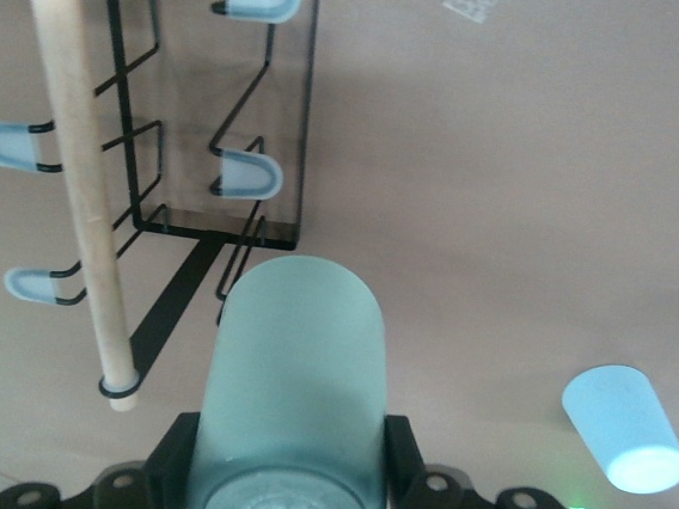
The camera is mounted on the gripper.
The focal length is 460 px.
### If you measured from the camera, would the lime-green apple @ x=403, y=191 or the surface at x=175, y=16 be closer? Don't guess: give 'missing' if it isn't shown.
missing

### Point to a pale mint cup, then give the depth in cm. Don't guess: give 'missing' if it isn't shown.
x=293, y=374, 14 centimeters

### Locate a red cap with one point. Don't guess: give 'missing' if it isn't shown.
missing

